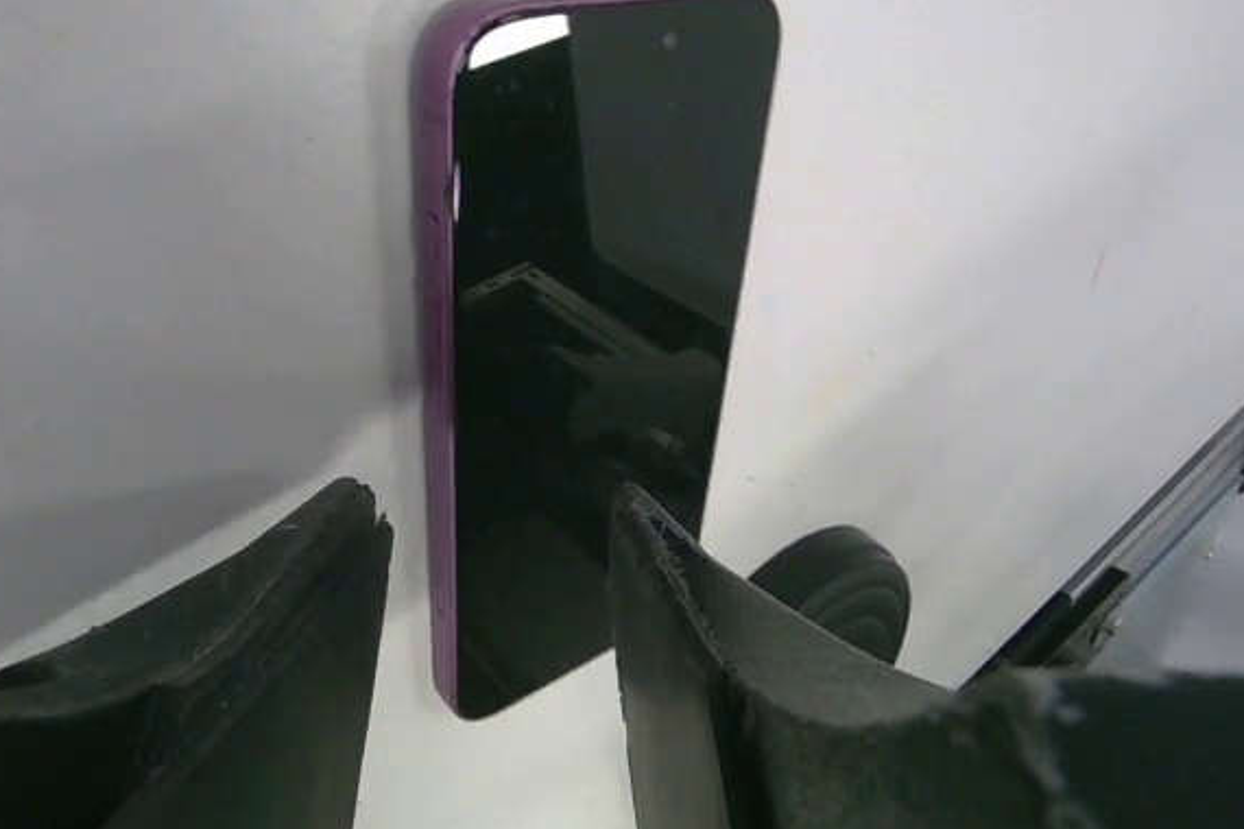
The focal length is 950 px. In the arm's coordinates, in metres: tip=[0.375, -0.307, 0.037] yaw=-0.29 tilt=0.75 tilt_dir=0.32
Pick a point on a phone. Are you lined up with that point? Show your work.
Phone: at (590, 86)
Spot straight below the gripper: (415, 435)
Error right in the picture: about 0.031 m
Error up in the picture: about 0.058 m
Picture right, in the arm's axes = (cos(yaw), sin(yaw)) = (cos(-0.29), sin(-0.29)) = (0.958, -0.286)
Picture up, in the arm's axes = (-sin(yaw), cos(yaw)) = (0.286, 0.958)
Move = error right * picture right + error up * picture up = 0.031 * (0.958, -0.286) + 0.058 * (0.286, 0.958) = (0.046, 0.047) m
Target = tip + move = (0.375, -0.307) + (0.046, 0.047) = (0.421, -0.260) m
Length of the move = sqrt(0.046^2 + 0.047^2) = 0.066 m
Lined up (within 0.02 m)? 0.066 >= 0.02, so no
